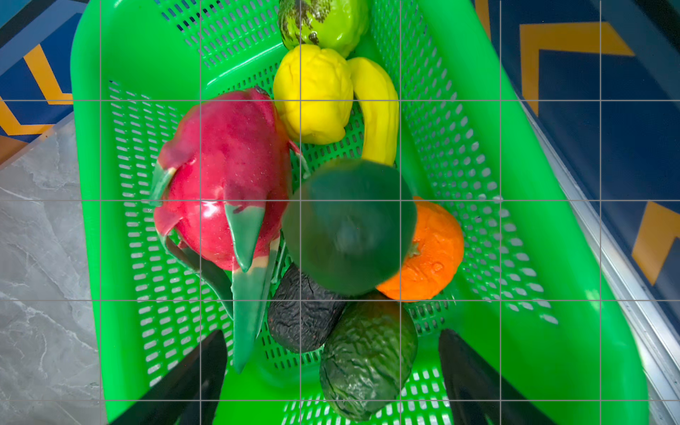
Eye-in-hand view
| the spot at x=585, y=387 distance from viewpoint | 10.1 cm |
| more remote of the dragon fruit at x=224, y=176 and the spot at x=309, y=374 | The spot at x=309, y=374 |
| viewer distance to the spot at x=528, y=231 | 11.3 cm |
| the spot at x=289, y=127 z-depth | 18.4 cm |
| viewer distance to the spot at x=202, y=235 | 15.2 cm |
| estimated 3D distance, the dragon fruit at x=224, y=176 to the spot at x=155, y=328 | 11.3 cm |
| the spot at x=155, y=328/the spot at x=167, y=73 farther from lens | The spot at x=167, y=73 |
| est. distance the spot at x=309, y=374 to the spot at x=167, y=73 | 29.7 cm |
